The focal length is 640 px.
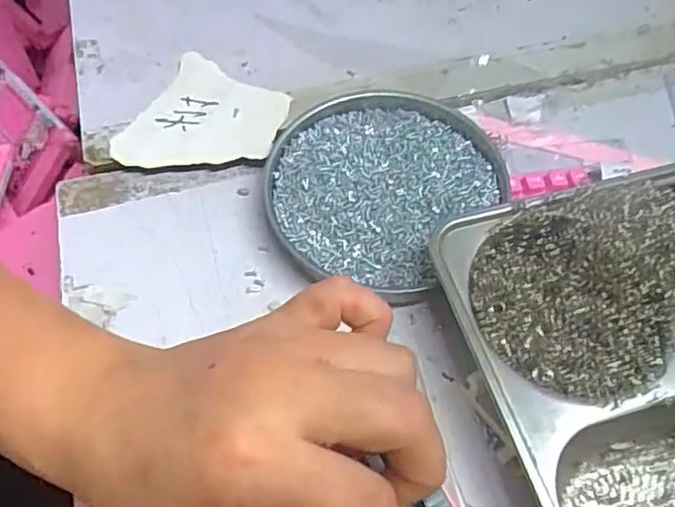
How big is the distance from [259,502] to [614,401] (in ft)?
0.589

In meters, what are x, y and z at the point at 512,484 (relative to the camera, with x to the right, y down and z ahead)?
(0.083, 0.110, 0.306)

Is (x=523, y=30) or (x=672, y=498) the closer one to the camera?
(x=672, y=498)

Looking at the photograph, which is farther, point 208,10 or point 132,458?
point 208,10

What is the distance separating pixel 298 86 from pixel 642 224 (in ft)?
0.746

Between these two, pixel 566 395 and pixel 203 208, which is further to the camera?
pixel 203 208

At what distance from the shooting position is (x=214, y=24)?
447 millimetres

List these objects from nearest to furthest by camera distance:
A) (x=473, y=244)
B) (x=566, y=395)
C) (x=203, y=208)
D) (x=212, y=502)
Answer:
(x=212, y=502) → (x=566, y=395) → (x=473, y=244) → (x=203, y=208)

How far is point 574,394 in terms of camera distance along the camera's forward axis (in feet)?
0.953

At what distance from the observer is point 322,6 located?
46.1 centimetres

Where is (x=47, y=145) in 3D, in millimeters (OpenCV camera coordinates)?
(-336, -125, 744)

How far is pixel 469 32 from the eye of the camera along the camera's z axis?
0.453 metres

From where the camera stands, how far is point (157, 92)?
419mm

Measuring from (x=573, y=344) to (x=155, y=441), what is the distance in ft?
0.646

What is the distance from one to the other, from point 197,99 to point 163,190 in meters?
0.067

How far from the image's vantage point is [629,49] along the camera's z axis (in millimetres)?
448

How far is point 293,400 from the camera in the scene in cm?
19.2

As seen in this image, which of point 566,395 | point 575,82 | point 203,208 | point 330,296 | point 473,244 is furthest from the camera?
point 575,82

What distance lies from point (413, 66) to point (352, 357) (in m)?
0.282

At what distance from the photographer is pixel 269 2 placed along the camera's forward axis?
46.2 cm

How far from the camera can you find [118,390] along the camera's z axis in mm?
217

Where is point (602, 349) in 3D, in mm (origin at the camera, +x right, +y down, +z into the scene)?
(123, 45, 299)

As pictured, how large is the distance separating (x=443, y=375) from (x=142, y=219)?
0.639 ft
